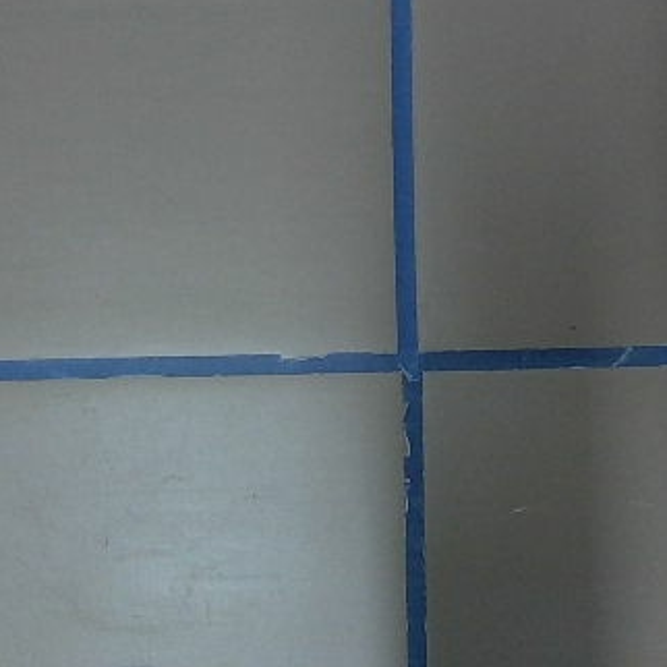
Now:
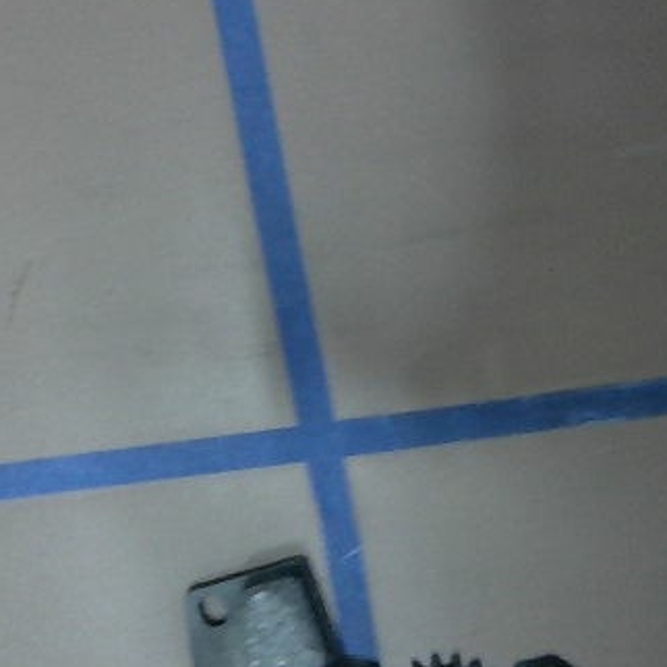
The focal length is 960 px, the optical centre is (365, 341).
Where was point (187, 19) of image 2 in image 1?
out of view
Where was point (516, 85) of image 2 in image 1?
[40, 200]
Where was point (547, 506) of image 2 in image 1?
[36, 423]
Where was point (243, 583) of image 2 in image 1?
out of view
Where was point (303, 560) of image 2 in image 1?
out of view
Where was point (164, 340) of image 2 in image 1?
out of view
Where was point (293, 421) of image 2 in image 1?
out of view
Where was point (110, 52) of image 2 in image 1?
out of view
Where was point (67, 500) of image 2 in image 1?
out of view
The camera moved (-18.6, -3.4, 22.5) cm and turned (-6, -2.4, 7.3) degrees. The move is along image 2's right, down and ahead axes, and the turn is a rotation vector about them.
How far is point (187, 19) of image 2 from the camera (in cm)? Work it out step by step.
In image 1: out of view, so can't triangulate
Depth ≈ 23.7 cm
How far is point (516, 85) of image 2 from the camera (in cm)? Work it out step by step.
In image 1: (40, 200)
Lens distortion: small
Corrected for the turn = (40, 200) rotated by (6, 2.4, -7.3) degrees = (57, 139)
Disparity in x = 57 - 516 = -459 px
Pixels from centre = 57 - 365 = -308 px
Depth = (focal length * move right - pixels from centre * move ahead) / disparity = (960 * (-18.6) - (-308) * 22.5) / (-459) = (-17856 - (-6930)) / (-459) = -10926 / (-459) = 23.8 cm
